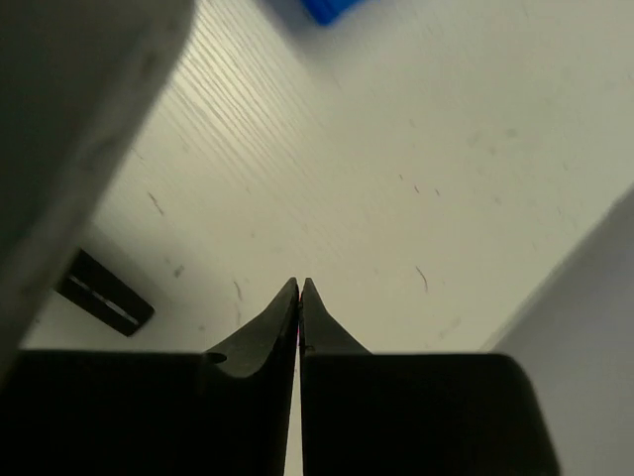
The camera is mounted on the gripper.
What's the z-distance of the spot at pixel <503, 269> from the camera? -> ~375 millimetres
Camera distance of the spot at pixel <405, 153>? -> ~301 millimetres
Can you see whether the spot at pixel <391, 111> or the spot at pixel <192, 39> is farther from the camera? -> the spot at pixel <391, 111>
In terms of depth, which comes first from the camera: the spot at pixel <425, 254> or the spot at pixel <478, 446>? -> the spot at pixel <478, 446>
